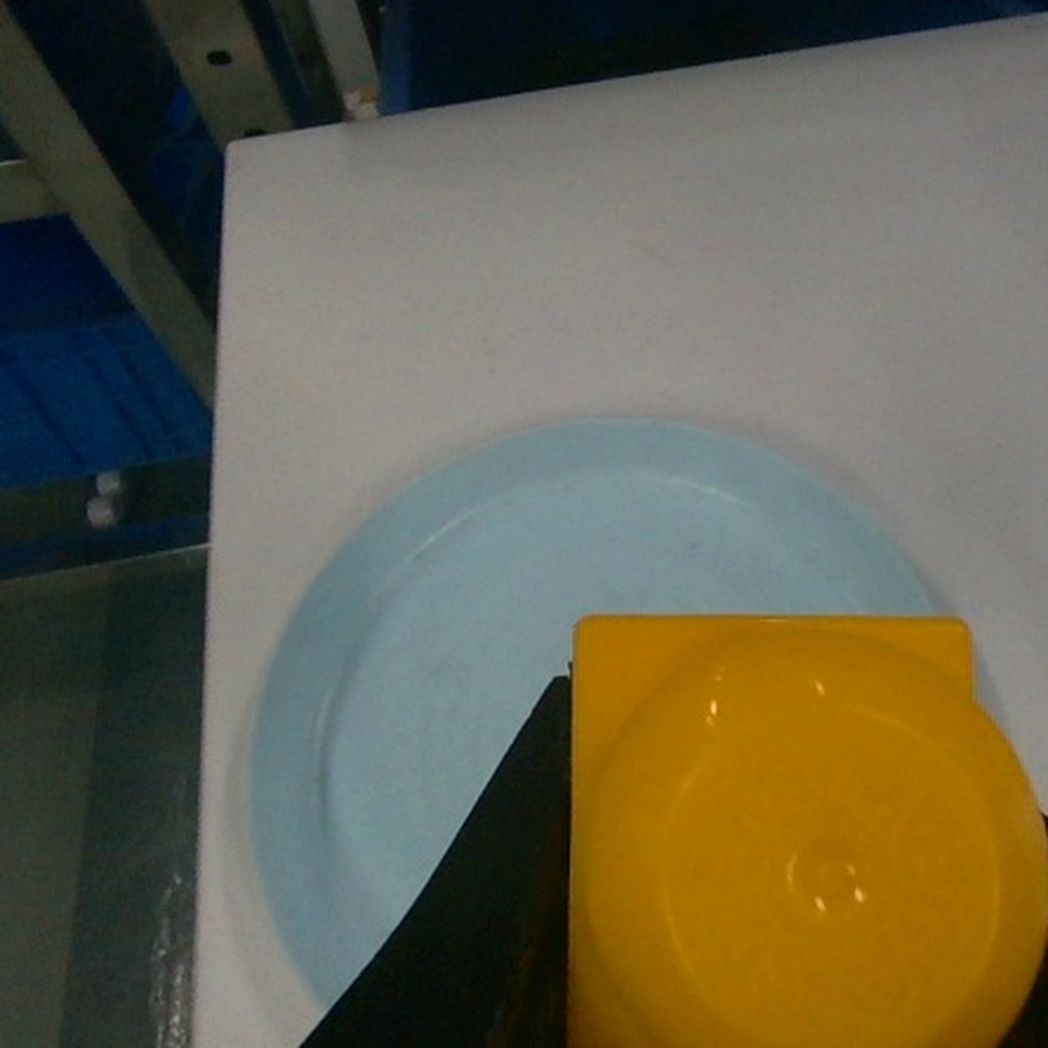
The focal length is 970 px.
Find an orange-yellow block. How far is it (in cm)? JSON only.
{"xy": [797, 839], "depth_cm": 6.2}
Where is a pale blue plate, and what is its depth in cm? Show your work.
Location: (481, 627)
Opposite edges: (253, 821), (800, 467)
Span in the image = sqrt((800 - 253)^2 + (821 - 467)^2) = 652 px
True span ≈ 17.7 cm
Depth = focal length * true span / span in the image = 970 * 17.7 / 652 = 26.3 cm
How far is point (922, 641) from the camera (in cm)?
7.8
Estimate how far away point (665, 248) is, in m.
0.350
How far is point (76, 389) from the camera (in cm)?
79.9
